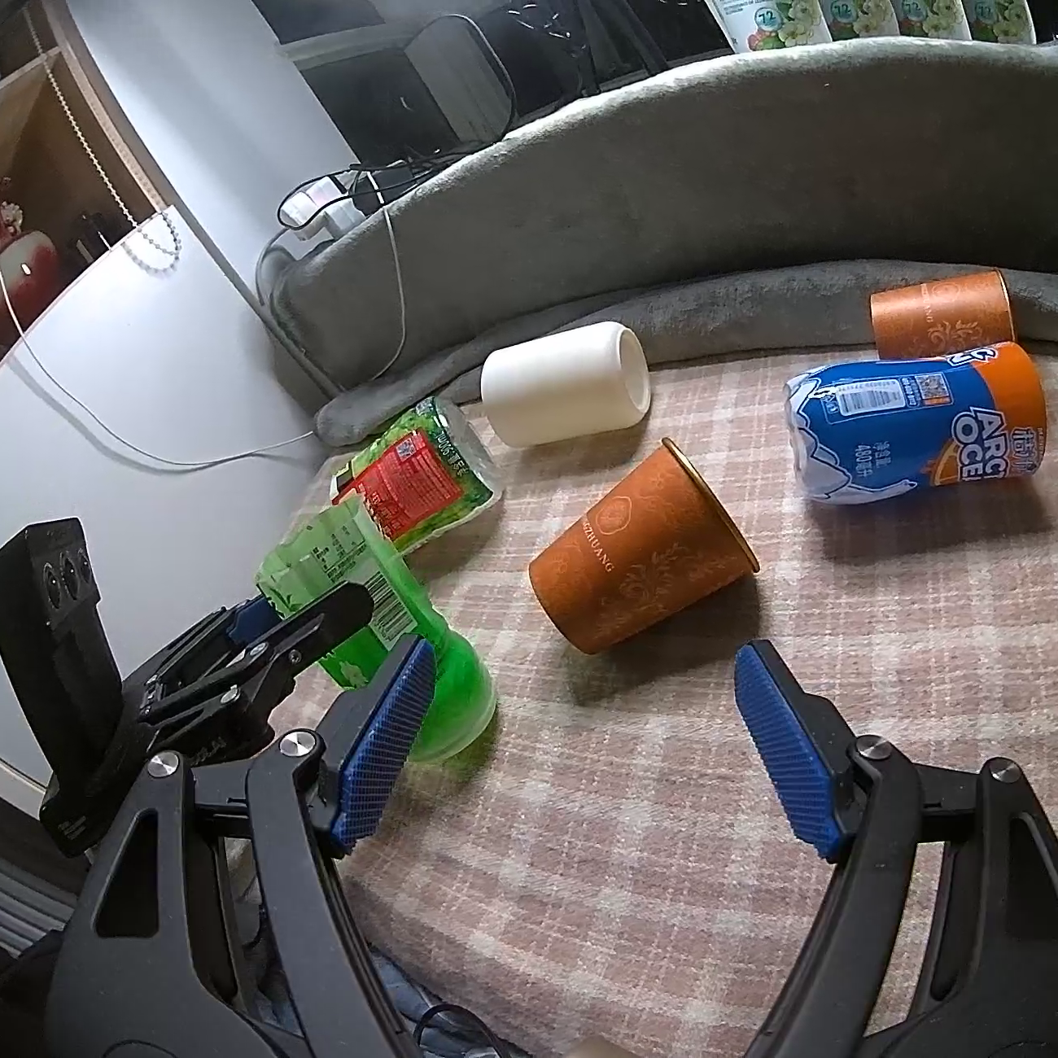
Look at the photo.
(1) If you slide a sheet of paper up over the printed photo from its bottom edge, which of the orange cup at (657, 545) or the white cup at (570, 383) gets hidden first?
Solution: The orange cup
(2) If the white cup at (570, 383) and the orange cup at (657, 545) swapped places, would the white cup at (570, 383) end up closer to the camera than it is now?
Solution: Yes
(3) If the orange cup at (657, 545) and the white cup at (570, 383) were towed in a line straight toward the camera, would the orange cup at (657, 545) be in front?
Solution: Yes
